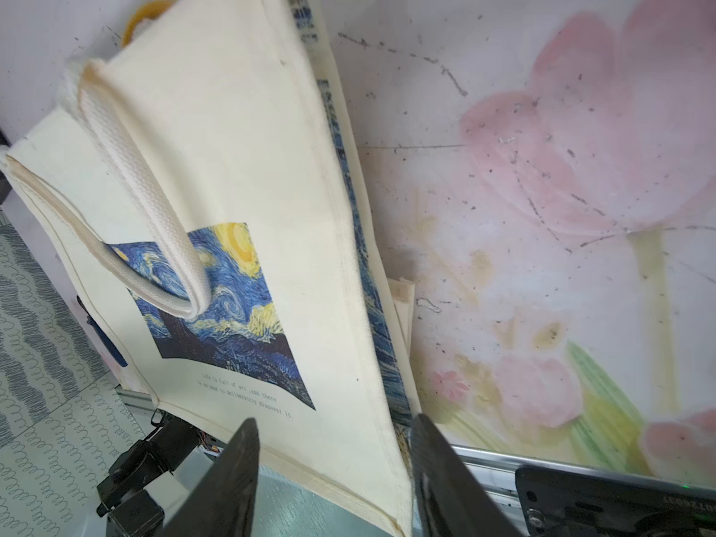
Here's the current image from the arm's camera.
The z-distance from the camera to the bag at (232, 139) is 13.8 centimetres.
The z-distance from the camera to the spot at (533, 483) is 25.9 centimetres.
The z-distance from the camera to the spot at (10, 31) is 28.7 centimetres.
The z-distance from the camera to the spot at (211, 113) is 13.0 centimetres.
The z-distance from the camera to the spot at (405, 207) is 20.1 centimetres.
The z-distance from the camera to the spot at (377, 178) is 20.0 centimetres.
